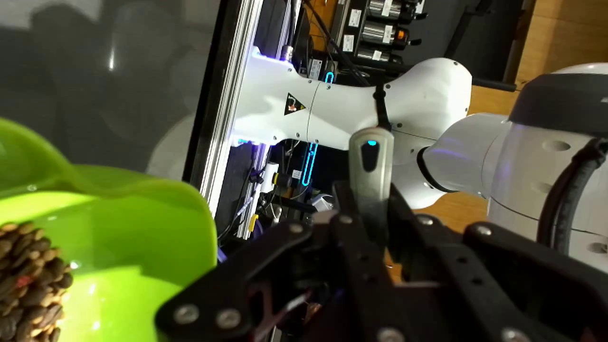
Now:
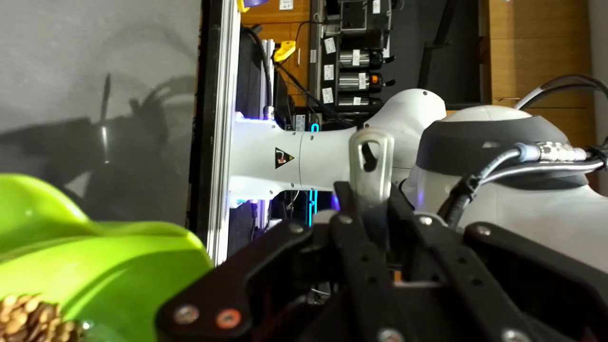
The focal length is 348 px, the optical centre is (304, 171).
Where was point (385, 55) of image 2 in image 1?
[418, 10]
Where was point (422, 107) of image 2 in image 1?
[448, 79]
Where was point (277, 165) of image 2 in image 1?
[286, 112]
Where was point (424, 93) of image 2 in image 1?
[454, 64]
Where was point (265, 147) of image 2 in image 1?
[277, 90]
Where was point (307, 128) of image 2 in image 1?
[321, 75]
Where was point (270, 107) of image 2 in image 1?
[290, 47]
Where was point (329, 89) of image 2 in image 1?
[351, 37]
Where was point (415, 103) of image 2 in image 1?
[442, 73]
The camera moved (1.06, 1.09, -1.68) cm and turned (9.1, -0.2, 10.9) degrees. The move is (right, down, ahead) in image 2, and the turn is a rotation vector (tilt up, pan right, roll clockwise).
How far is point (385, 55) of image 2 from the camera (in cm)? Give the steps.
In image 1: (418, 10)
Lens distortion: small
Corrected for the turn = (418, 10) rotated by (-9.1, 0.2, -10.9) degrees = (387, 55)
Disparity in x = 387 - 385 = 2 px, too small to triangulate
Depth by eye ~ 296.4 cm
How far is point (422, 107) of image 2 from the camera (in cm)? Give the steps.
In image 1: (448, 79)
Lens distortion: small
Corrected for the turn = (448, 79) rotated by (-9.1, 0.2, -10.9) degrees = (430, 111)
Disparity in x = 430 - 422 = 8 px, too small to triangulate
Depth by eye ~ 61.5 cm
